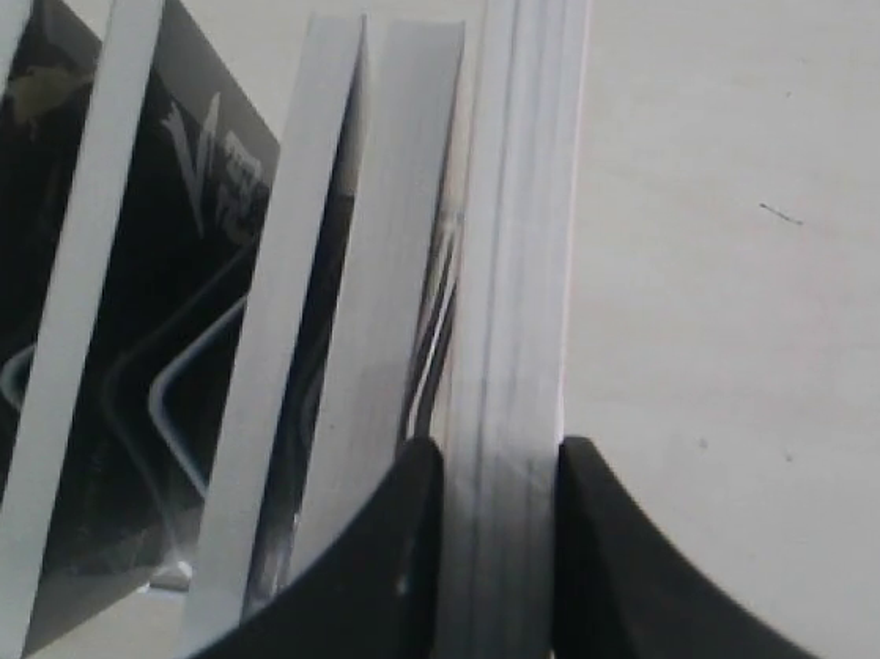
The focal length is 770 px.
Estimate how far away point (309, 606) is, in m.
0.072
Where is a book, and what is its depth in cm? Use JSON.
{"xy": [177, 162], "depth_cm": 19.2}
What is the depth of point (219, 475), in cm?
15.7
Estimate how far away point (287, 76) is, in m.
0.395
